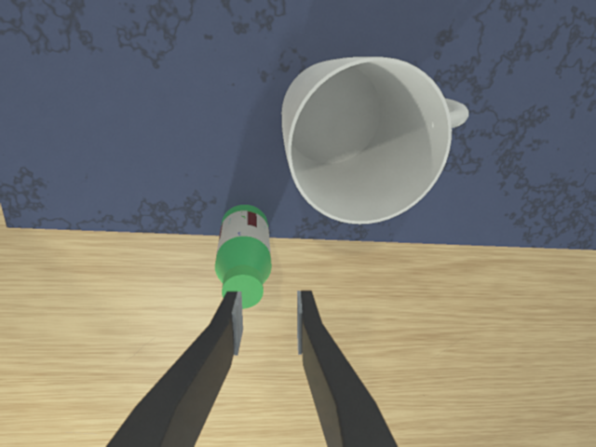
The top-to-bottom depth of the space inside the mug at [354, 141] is 11.4 cm.
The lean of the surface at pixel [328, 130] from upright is 90 degrees.
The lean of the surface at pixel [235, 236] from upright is 0 degrees.
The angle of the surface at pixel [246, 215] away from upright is 0 degrees.
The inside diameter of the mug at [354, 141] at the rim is 9.5 cm.
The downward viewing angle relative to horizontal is 64 degrees.
